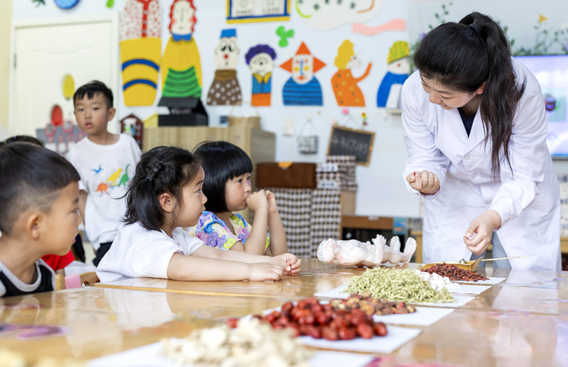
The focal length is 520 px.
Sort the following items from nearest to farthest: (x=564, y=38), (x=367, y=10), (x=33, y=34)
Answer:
1. (x=564, y=38)
2. (x=367, y=10)
3. (x=33, y=34)

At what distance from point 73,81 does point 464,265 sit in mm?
3940

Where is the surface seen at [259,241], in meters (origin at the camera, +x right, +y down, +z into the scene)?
(-0.09, 0.21, 1.87)

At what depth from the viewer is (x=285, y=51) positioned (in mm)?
4055

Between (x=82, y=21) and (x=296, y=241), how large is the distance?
2736 mm

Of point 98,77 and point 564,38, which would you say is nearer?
point 564,38

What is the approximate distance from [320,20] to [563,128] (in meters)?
1.88

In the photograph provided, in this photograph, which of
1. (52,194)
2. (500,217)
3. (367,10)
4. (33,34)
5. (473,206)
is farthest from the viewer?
(33,34)

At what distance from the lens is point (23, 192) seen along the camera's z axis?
102 cm

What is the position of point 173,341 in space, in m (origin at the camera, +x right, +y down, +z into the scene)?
(-0.14, 0.20, 0.64)

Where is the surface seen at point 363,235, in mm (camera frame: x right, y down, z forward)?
(544, 357, 3553)

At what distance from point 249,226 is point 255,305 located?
1.25 meters

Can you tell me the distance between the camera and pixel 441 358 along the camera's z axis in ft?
2.16

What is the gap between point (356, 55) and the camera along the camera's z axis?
3.91 meters

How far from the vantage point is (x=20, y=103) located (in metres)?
4.64

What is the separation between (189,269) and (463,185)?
1.15 m

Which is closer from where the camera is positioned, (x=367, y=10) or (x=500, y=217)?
(x=500, y=217)

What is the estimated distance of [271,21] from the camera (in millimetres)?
4090

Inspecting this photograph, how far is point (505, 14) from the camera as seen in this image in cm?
331

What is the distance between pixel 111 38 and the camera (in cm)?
445

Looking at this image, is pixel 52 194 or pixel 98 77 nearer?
pixel 52 194

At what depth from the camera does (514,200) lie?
1652 mm

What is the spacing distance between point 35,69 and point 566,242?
441 centimetres
